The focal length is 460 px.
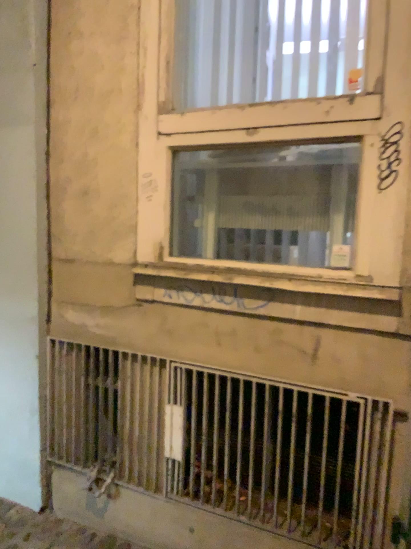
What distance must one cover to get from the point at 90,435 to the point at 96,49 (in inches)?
67.8

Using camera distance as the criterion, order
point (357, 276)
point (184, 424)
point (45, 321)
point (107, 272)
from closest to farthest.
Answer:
point (357, 276) < point (184, 424) < point (107, 272) < point (45, 321)

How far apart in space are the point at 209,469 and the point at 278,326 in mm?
756

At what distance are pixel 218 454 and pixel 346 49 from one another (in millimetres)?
1661

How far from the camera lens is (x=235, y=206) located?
1.93 metres

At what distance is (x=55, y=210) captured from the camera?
213 cm

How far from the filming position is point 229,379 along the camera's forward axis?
2037mm

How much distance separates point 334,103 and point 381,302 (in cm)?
67

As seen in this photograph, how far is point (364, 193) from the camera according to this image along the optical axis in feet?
4.92

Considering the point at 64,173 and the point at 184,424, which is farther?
the point at 64,173

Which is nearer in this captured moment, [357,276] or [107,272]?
[357,276]

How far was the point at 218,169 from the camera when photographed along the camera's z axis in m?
1.99

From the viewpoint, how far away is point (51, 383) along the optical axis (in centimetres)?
222

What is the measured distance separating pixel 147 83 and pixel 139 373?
120 centimetres

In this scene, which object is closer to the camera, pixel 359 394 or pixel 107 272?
pixel 359 394

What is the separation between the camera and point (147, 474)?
2004 mm

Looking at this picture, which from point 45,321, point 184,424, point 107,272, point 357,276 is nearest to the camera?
point 357,276

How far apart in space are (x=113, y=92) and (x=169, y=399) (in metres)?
1.30

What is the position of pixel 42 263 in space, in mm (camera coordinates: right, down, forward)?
(-769, -22, 2186)

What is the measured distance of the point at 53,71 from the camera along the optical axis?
6.76 feet

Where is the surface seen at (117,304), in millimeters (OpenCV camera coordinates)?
(-379, 157, 2008)

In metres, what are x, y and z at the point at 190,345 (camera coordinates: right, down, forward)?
(-0.06, 0.31, 1.85)

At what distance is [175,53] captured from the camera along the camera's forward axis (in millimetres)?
1812
